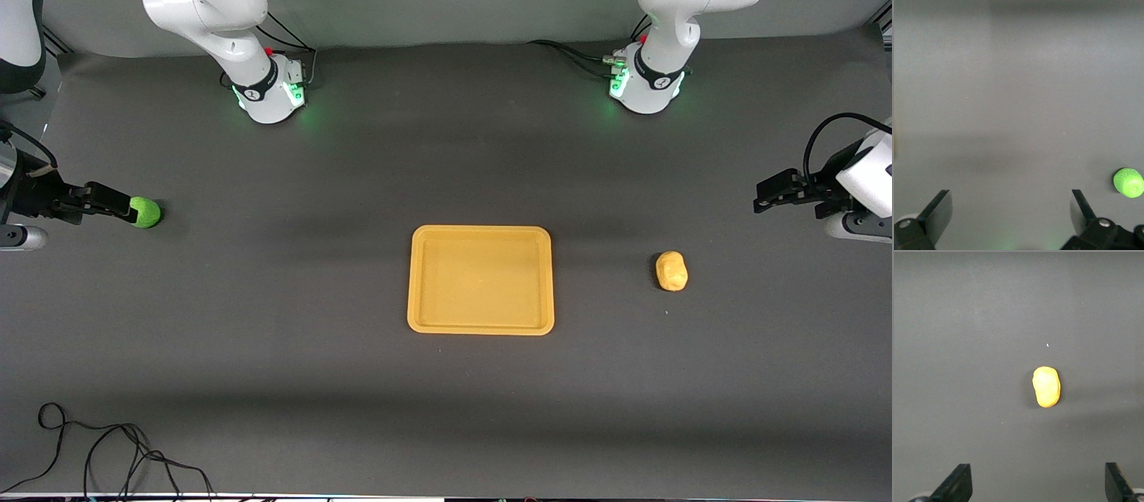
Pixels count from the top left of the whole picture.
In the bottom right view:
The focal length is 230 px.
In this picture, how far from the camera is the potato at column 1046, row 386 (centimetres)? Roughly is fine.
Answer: 50 centimetres
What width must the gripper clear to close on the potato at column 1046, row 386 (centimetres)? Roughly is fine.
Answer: 6 centimetres
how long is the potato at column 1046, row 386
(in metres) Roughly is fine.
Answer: 0.09 metres
